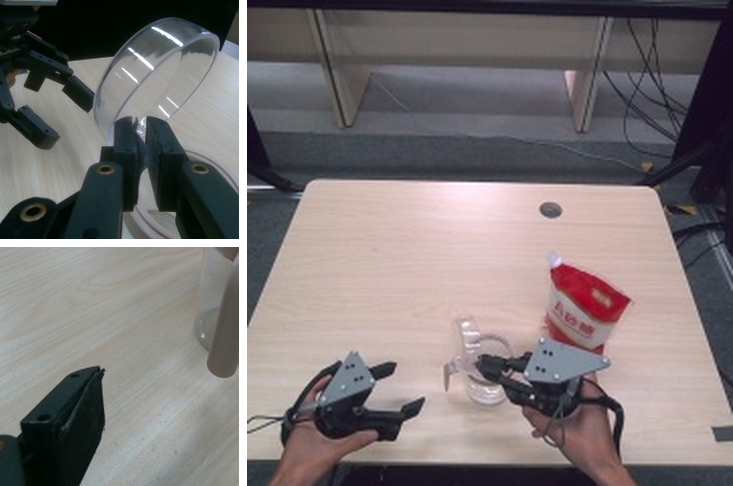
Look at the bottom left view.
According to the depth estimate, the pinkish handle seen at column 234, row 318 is 0.127 m from the camera.
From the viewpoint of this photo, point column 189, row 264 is 0.282 m away.
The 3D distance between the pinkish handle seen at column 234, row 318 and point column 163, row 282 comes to 0.148 m.
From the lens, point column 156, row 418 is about 0.169 m away.
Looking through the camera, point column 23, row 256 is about 0.304 m away.
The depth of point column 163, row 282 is 0.263 m.
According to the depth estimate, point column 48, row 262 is 0.294 m from the camera.
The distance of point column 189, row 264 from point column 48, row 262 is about 0.142 m.
